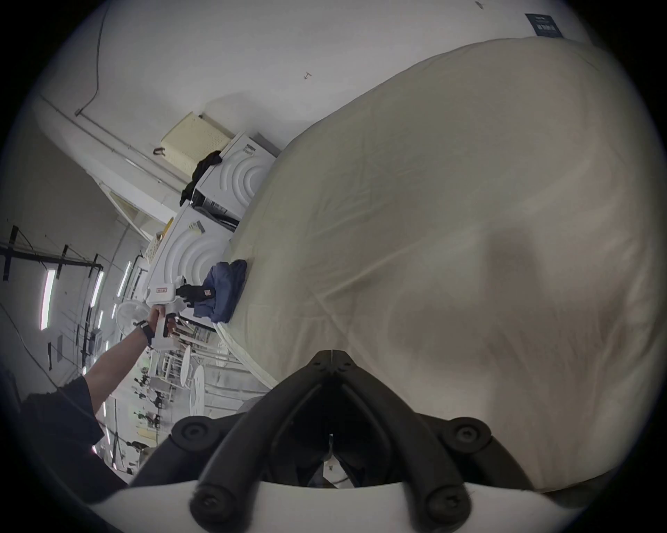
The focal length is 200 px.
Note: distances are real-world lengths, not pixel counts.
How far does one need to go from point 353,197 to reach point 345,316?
0.180 meters

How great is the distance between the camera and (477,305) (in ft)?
0.377

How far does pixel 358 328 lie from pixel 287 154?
1021mm

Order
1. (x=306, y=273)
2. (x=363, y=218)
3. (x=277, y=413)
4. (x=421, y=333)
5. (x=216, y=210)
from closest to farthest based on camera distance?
(x=277, y=413), (x=421, y=333), (x=363, y=218), (x=306, y=273), (x=216, y=210)

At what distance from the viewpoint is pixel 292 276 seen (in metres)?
0.308

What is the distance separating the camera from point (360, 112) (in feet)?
1.630

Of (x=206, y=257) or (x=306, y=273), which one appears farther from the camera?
(x=206, y=257)

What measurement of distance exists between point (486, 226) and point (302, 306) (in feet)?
0.747

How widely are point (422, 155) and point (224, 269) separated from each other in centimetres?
49.9

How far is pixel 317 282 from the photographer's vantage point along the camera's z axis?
255 mm

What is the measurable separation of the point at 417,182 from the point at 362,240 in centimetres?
9.8

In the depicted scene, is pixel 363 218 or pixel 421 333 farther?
pixel 363 218

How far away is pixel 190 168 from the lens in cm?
108.0

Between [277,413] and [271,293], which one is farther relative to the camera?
[271,293]

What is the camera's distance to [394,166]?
251 mm

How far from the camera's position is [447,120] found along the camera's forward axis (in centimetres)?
21.0

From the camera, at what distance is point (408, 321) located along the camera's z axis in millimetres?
149

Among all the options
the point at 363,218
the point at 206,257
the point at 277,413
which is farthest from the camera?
the point at 206,257

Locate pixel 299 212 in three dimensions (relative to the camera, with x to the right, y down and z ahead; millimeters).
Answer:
(-72, -117, 407)

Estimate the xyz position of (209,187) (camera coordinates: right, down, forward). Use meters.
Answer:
(-0.720, -0.459, 0.940)

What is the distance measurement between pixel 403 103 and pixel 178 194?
2.042m

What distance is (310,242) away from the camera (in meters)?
0.318

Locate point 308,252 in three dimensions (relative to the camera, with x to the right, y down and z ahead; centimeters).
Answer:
(-4.0, -2.3, 30.6)
